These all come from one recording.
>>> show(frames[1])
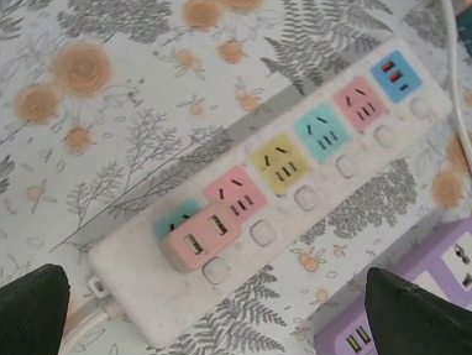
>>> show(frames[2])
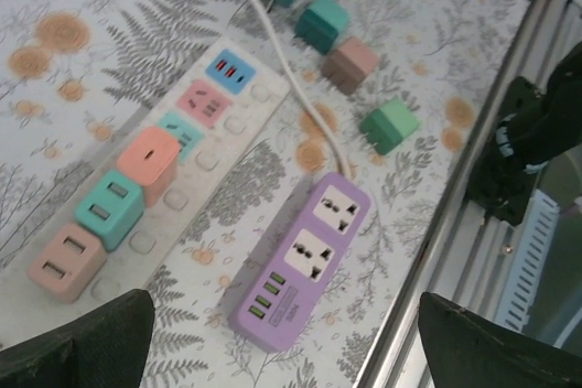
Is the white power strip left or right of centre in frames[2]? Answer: left
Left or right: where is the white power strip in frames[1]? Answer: right
